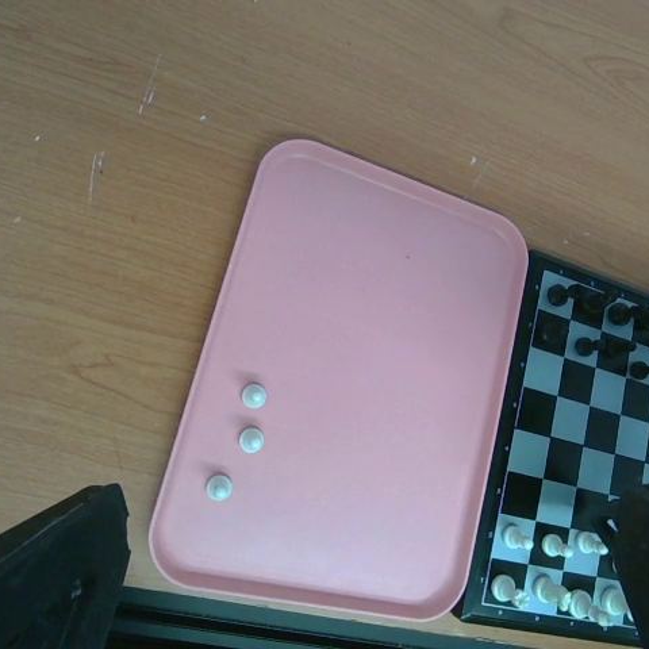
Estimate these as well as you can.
**How far are the tips of the gripper jaws from the cream-white pawn at column 552, row 594? [centimeters]**
34.7 centimeters.

**What distance is the plain pink rounded-corner tray at column 368, row 303 from the robot's fingertips? [centimeters]**
29.4 centimeters.

**For alignment with the white pawn at column 552, row 544, is a left correction of the hand required? (Y/N)**
N.

**What distance along the pointing axis separates the jaws from the white pawn at column 552, row 544? [centimeters]**
21.6 centimeters.

**In camera terms, does the TCP go up or down to point at the white pawn at column 552, row 544?**
Down.

